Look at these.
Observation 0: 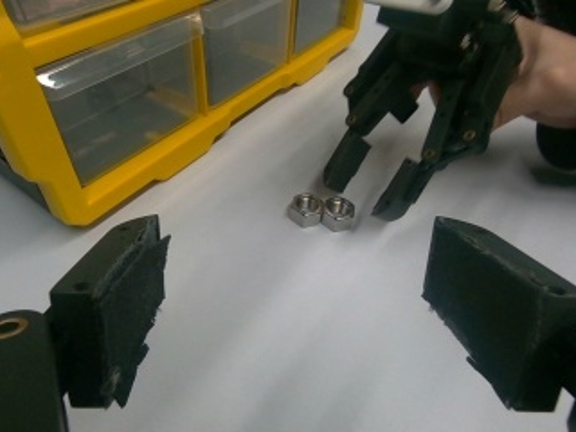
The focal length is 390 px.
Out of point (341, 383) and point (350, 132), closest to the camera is point (341, 383).
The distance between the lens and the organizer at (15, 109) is 0.174 meters.
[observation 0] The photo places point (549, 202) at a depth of 0.305 meters.
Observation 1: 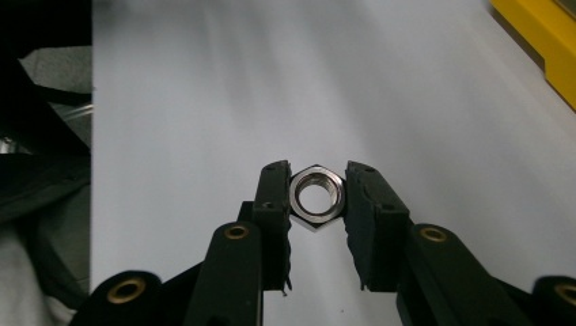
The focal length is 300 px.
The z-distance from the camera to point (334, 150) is 0.185 meters.
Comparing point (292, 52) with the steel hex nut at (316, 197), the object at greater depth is point (292, 52).
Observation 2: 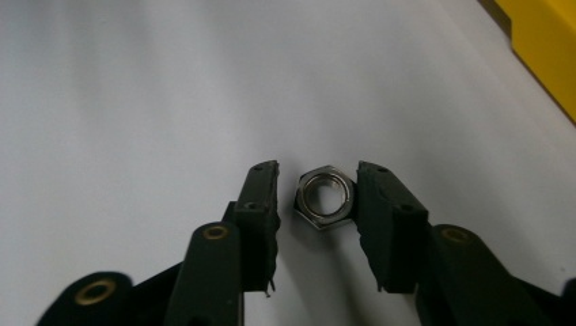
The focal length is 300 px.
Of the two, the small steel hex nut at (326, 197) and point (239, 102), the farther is point (239, 102).
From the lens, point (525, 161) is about 0.113 meters away.
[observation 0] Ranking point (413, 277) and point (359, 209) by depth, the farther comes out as point (359, 209).
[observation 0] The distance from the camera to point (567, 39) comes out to 0.259 meters.
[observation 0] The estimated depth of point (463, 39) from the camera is 0.223 meters.
